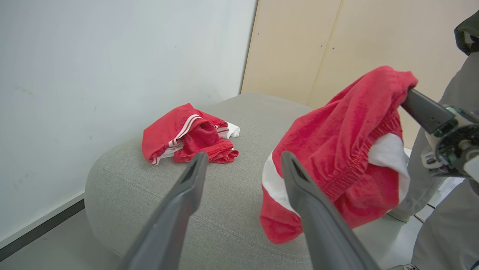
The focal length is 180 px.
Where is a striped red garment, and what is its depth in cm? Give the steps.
Location: (187, 135)
Edge pixels: (143, 135), (226, 133)
Apparent size = √((226 − 143)² + (135 − 133)²) = 83 px
Physical size ≈ 19.5 cm
Distance from the camera = focal length × physical size ÷ apparent size = 180 × 19.5 ÷ 83 = 42.3 cm
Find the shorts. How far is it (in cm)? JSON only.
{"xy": [336, 150], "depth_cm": 17.2}
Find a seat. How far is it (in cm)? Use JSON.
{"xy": [232, 210], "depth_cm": 33.3}
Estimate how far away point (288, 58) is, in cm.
133.3
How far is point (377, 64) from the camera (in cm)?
113.9
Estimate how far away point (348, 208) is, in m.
0.19
